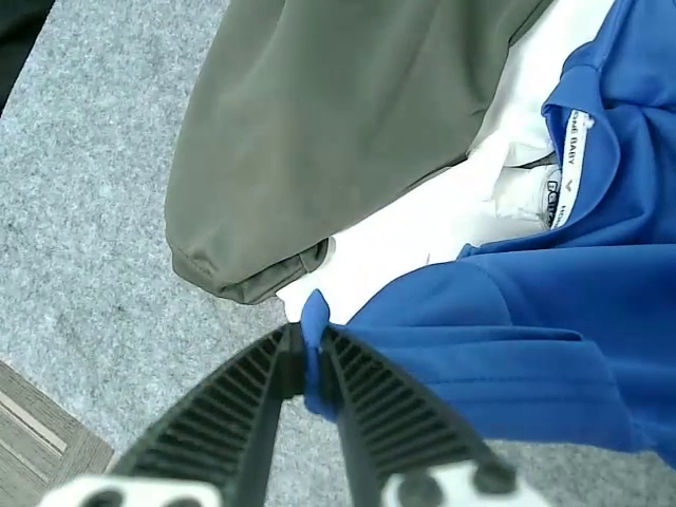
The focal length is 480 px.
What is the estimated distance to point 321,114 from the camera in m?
0.228

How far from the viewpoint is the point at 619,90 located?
216 millimetres

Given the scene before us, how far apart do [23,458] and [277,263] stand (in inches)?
50.76

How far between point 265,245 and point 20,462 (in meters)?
1.304

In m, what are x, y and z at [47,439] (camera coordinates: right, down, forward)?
(-0.708, 0.454, 1.168)

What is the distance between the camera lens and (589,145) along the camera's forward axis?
0.703ft

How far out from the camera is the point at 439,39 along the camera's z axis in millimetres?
222

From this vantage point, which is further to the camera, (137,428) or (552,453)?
(137,428)

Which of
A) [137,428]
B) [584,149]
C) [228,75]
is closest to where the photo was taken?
[584,149]

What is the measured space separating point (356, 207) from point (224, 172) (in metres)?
0.076

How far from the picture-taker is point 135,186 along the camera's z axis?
31.4 cm

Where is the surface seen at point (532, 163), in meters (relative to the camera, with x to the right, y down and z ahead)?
(0.096, -0.044, 0.233)

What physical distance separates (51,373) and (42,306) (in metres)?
0.045

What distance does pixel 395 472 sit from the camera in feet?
0.265

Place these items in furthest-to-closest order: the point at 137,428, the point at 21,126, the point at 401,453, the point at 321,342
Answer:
the point at 21,126
the point at 137,428
the point at 321,342
the point at 401,453

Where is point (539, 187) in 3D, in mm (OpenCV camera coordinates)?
(97, -32, 229)

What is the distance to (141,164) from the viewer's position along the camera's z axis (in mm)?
314

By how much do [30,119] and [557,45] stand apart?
342 millimetres

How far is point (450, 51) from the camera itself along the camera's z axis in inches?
8.71

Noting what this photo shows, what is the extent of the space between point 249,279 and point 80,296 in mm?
137

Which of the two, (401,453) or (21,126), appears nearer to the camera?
(401,453)

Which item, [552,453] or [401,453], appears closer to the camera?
[401,453]

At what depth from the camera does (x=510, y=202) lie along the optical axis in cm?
22.3
